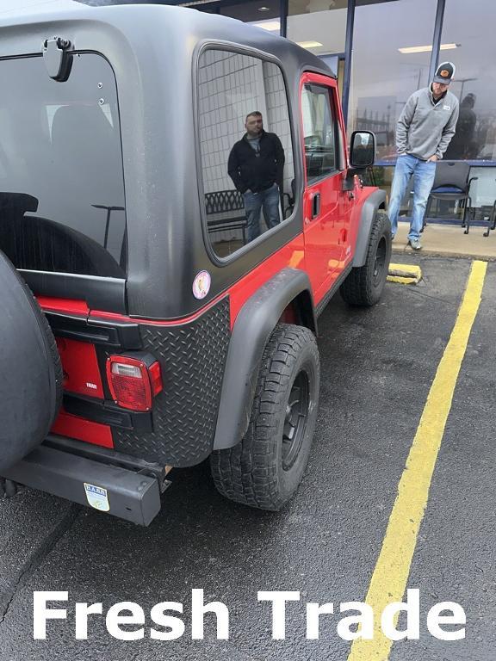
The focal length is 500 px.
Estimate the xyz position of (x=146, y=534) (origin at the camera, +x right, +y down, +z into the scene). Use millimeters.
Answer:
(-467, 941, 2305)

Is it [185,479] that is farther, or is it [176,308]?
[185,479]

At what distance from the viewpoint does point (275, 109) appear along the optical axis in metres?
2.34

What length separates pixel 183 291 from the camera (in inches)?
62.3

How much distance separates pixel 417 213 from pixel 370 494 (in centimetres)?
483

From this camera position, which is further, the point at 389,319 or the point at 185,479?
the point at 389,319

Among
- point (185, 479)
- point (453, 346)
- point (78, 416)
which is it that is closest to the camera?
point (78, 416)

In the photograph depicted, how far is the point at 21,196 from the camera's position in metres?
1.78

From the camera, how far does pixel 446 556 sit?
7.03ft

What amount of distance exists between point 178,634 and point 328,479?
1.07 metres

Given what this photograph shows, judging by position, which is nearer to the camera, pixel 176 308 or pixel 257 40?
pixel 176 308

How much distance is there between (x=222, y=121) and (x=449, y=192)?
673 cm

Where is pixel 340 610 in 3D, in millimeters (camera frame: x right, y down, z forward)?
(361, 1092, 1943)

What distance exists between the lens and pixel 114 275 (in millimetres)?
1612

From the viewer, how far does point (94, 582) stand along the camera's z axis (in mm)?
2072

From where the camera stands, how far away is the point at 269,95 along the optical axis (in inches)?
89.5

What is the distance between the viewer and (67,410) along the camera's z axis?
188 centimetres

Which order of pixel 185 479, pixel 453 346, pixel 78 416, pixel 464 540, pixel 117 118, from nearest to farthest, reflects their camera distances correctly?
1. pixel 117 118
2. pixel 78 416
3. pixel 464 540
4. pixel 185 479
5. pixel 453 346

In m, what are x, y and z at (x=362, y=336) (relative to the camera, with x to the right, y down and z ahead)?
(0.98, 0.05, 4.24)

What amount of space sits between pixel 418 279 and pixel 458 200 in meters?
3.07

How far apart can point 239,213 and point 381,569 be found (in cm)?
159

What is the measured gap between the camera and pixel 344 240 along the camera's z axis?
144 inches

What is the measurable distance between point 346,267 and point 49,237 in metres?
2.58
